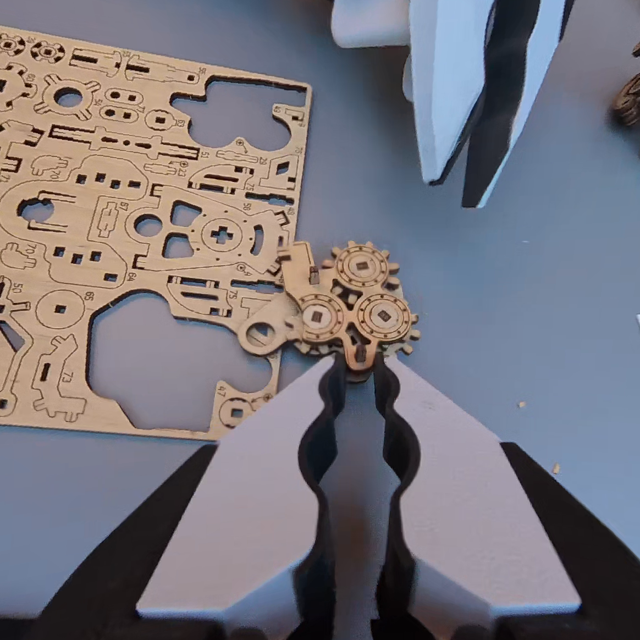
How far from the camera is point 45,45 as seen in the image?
8.73 inches

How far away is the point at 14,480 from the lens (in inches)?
5.60

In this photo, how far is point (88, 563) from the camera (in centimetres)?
6.9

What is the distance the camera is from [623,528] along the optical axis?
0.464ft

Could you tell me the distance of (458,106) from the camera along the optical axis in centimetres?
13.7

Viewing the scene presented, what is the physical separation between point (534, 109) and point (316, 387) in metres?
0.201

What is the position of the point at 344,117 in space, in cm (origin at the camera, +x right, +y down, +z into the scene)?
(1.4, -8.7, 22.0)

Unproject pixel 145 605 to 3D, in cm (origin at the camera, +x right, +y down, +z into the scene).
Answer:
(-2.5, 4.2, 6.1)

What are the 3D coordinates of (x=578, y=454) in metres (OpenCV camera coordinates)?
(0.100, 0.053, 0.153)

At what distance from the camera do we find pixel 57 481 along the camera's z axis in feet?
0.468

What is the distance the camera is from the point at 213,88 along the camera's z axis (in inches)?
8.75

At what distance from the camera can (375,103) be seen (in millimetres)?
225

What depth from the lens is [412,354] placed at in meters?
0.169
